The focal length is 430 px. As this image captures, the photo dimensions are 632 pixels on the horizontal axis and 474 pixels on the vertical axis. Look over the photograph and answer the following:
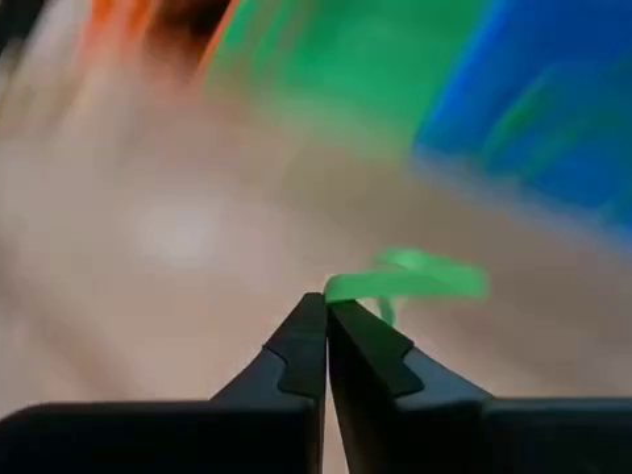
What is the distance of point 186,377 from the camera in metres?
0.28

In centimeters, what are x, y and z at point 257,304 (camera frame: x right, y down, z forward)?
(-3.8, 4.3, 27.3)

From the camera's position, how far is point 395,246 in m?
0.25

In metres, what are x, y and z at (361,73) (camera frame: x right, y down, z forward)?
(0.029, -0.105, 0.279)

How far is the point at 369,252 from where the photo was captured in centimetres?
25.2

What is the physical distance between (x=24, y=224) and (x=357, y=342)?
428mm

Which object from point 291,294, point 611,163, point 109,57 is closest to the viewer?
point 611,163

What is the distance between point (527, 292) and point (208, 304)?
19.1 centimetres

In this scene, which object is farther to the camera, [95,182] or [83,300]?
[95,182]

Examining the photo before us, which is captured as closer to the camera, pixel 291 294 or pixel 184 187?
pixel 291 294

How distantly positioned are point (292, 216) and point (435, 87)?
114 mm

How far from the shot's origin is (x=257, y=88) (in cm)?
31.4

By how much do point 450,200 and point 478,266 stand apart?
0.127ft

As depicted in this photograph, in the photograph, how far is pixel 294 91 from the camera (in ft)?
0.98

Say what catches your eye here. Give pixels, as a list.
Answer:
- green rubber band [408,281]

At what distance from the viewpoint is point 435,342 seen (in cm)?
22.6

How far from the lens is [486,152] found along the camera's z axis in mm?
228

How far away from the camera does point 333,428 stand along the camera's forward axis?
0.24 meters
